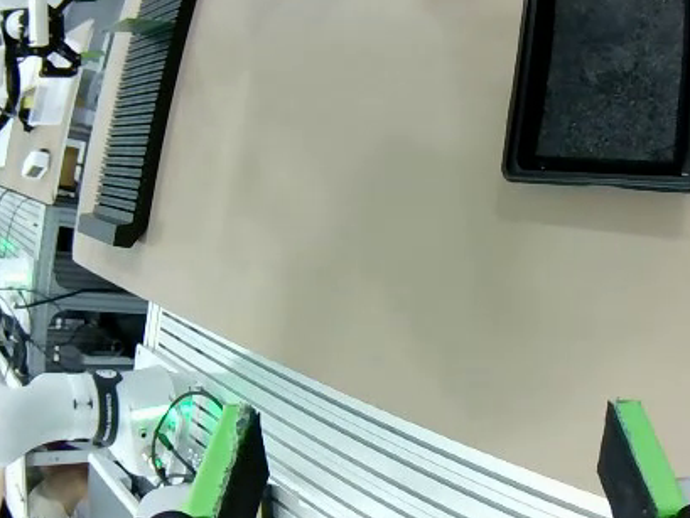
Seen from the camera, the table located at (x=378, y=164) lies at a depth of 51.9 cm.
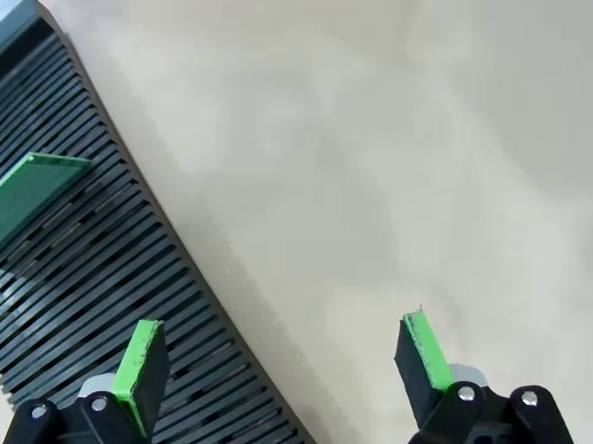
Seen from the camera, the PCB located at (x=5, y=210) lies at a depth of 20.3 cm.
